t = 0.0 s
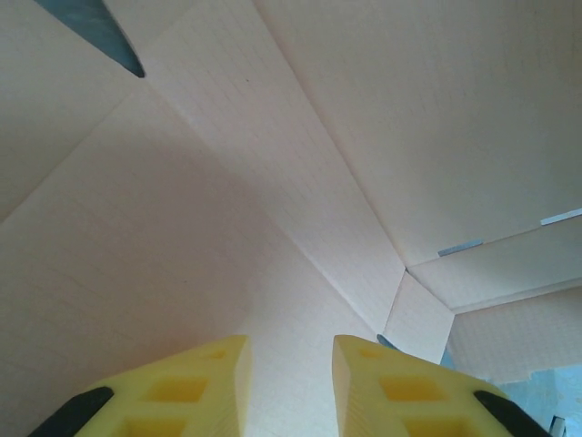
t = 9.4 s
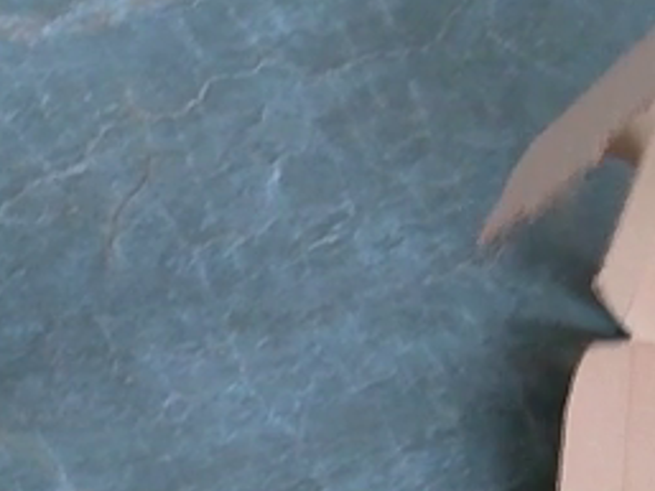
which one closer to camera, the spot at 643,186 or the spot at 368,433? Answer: the spot at 368,433
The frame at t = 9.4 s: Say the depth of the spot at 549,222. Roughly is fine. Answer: 11 inches
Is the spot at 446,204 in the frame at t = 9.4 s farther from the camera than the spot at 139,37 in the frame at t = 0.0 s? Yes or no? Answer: yes
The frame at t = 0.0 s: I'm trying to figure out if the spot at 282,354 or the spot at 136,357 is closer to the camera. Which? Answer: the spot at 136,357
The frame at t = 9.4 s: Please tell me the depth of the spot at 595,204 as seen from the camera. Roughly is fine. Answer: 11 inches
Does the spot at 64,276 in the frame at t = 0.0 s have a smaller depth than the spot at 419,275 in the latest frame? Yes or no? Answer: yes
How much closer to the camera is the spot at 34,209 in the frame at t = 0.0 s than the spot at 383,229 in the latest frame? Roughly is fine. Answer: 7 inches
